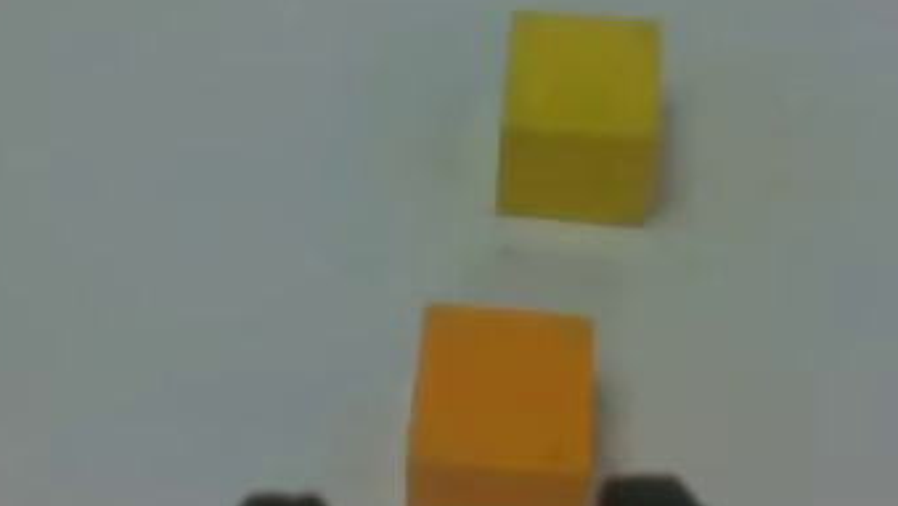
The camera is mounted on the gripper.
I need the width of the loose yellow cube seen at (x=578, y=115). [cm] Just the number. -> 4.0
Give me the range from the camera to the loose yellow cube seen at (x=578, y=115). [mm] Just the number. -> 414
